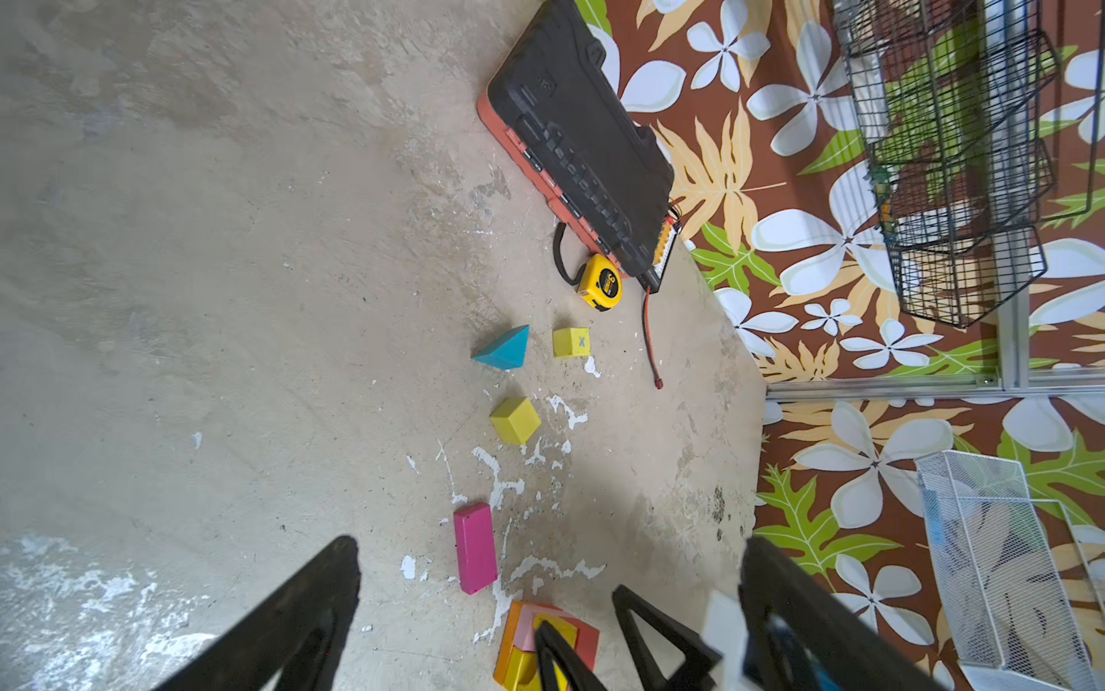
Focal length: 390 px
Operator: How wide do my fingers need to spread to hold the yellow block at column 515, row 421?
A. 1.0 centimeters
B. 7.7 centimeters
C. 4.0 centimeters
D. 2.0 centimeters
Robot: C
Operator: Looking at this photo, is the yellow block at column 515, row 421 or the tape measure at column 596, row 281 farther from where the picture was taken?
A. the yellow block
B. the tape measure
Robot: B
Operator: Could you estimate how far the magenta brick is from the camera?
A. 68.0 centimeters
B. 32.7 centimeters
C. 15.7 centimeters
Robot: B
